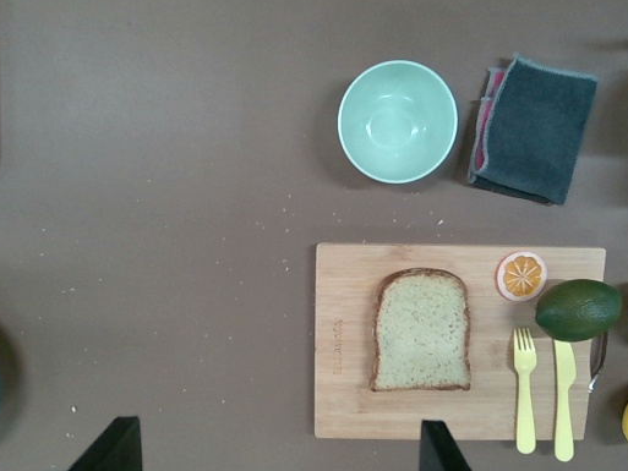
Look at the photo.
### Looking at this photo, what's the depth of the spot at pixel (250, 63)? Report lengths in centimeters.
Close to 52.8 centimeters.

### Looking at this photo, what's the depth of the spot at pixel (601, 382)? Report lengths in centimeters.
Close to 56.0 centimeters.

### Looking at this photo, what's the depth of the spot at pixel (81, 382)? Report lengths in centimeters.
Close to 57.4 centimeters.

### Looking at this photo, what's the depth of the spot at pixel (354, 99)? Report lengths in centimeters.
Close to 49.5 centimeters.

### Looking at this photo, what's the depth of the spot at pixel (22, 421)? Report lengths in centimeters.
Close to 58.2 centimeters.

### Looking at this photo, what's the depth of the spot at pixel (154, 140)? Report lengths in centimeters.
Close to 54.0 centimeters.

